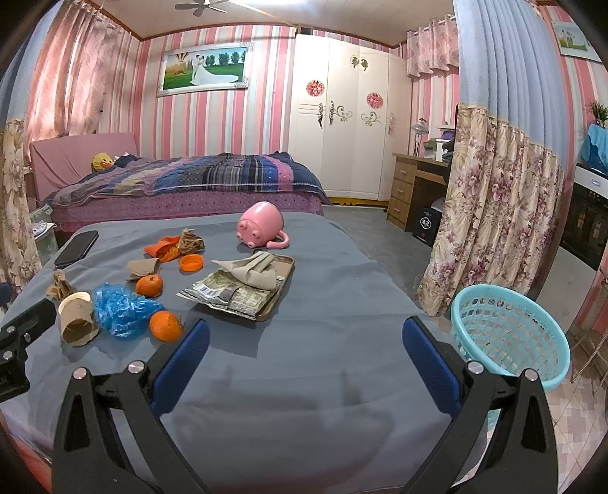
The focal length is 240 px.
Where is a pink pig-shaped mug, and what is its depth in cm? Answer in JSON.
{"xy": [260, 224], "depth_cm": 41.6}
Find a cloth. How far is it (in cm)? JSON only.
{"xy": [313, 398], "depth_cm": 17.6}
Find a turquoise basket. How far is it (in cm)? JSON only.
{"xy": [499, 328], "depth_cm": 33.0}
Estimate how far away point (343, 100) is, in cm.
231.4
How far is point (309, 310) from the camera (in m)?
0.285
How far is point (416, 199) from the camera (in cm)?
199.5
